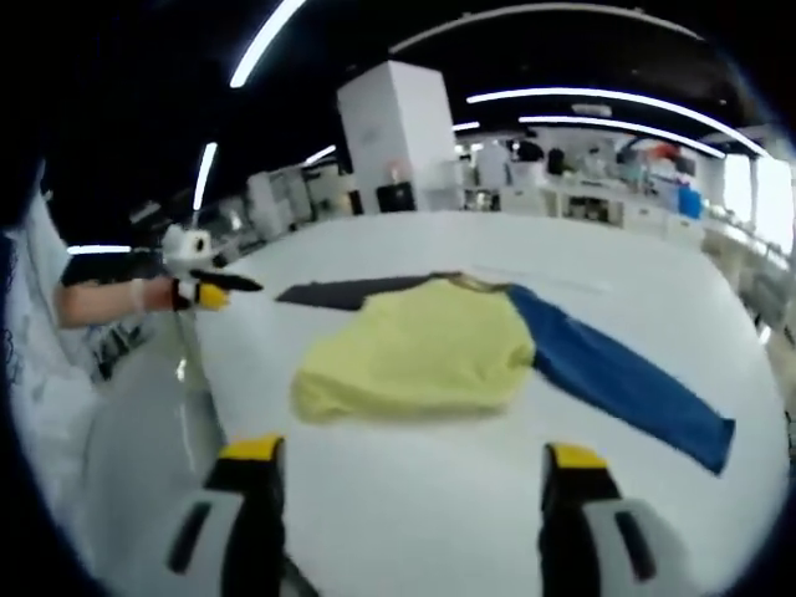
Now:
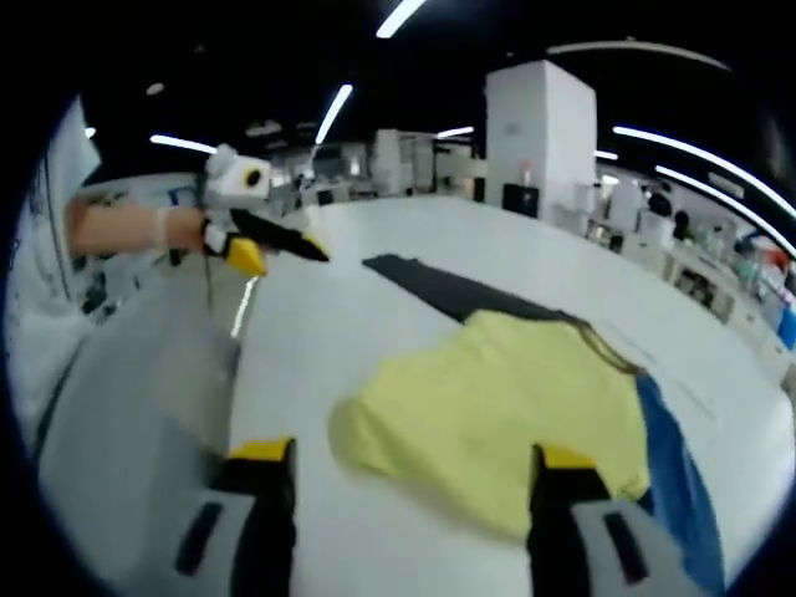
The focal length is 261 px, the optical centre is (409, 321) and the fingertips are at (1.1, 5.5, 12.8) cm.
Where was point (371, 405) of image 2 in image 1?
[310, 370]
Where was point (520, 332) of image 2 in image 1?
[403, 298]
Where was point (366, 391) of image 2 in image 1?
[305, 364]
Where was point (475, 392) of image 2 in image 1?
[381, 345]
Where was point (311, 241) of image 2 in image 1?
[248, 279]
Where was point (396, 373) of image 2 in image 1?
[321, 350]
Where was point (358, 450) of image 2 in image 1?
[314, 403]
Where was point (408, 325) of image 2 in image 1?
[322, 326]
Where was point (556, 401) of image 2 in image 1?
[442, 328]
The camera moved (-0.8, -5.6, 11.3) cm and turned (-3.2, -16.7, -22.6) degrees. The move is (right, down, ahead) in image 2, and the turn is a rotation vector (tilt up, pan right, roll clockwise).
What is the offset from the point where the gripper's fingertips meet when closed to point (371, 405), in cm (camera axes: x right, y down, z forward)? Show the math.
In image 1: (310, 370)
Lens distortion: small
With the camera's turn undone = (310, 370) rotated by (3.2, 16.7, 22.6) degrees = (382, 328)
Parallax in y = 328 - 405 = -77 px
Pixels from centre = 328 - 321 = 7 px
Depth = (focal length * move down - pixels from centre * move ahead) / parallax = (261 * (-5.6) - 7 * 11.3) / (-77) = (-1461.6 - 79.1) / (-77) = -1540.7 / (-77) = 20.0 cm
Right of the camera ≈ -3.0 cm
Down from the camera ≈ 6.7 cm
Offset = (right, down, depth) - fingertips = (-3.0, 6.7, 20.0) - (1.1, 5.5, 12.8) = (-4.1, 1.2, 7.2) cm
If I closed now, would that point be between the fingertips? no
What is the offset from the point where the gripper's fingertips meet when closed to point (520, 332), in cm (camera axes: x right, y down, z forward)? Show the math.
In image 1: (403, 298)
Lens distortion: small
With the camera's turn undone = (403, 298) rotated by (3.2, 16.7, 22.6) degrees = (492, 297)
Parallax in y = 297 - 332 = -35 px
Pixels from centre = 297 - 321 = -24 px
Depth = (focal length * move down - pixels from centre * move ahead) / parallax = (261 * (-5.6) - (-24) * 11.3) / (-35) = (-1461.6 - (-271.2)) / (-35) = -1190.4 / (-35) = 34.0 cm
Right of the camera ≈ 15.5 cm
Down from the camera ≈ 1.5 cm
Offset = (right, down, depth) - fingertips = (15.5, 1.5, 34.0) - (1.1, 5.5, 12.8) = (14.4, -4.0, 21.2) cm
If I closed now, would that point be between the fingertips? no
